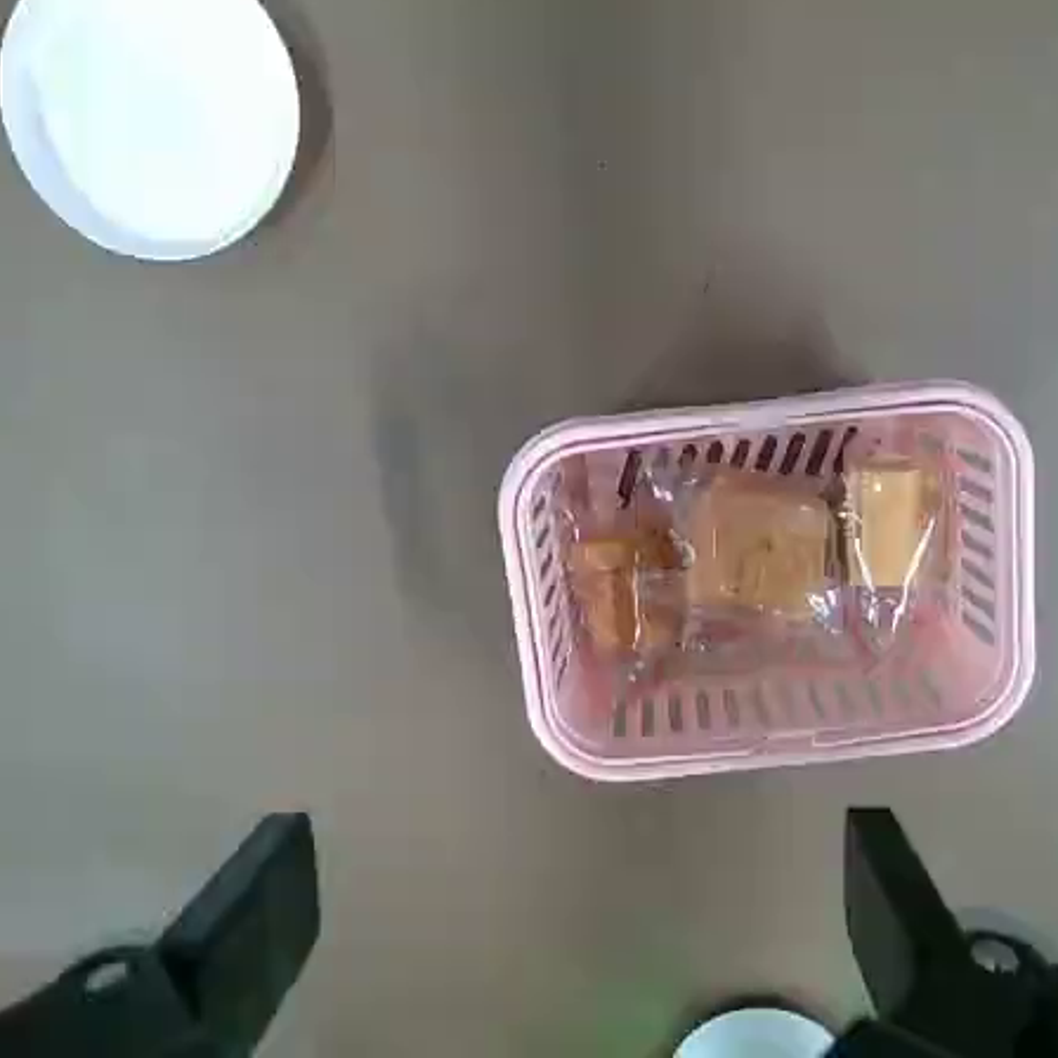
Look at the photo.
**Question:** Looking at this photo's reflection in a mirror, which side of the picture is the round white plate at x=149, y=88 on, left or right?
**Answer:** right

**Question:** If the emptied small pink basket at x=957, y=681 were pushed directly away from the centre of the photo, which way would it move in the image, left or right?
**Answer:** right

